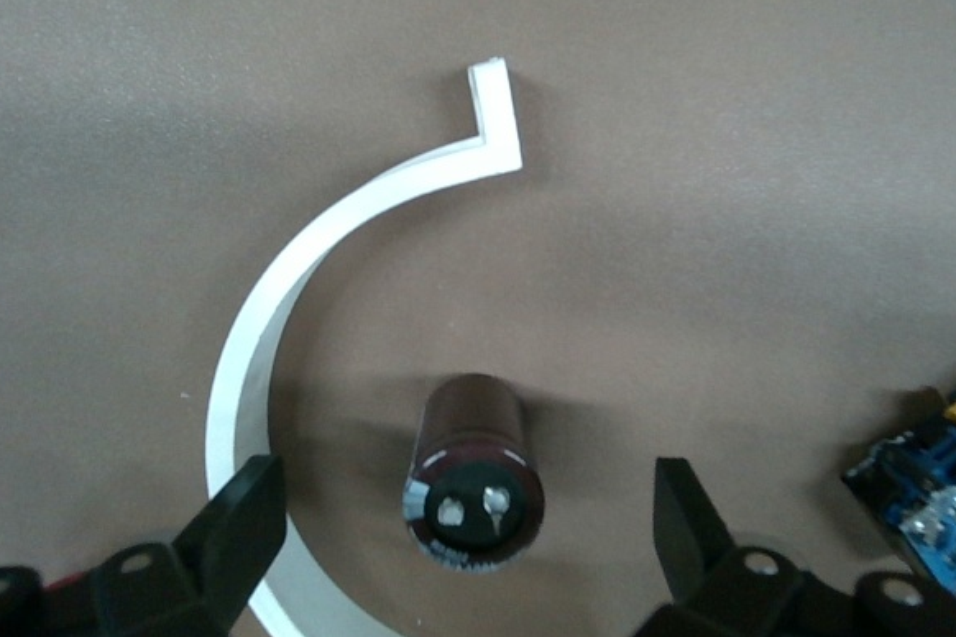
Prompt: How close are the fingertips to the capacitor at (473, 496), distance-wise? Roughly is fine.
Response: 3 centimetres

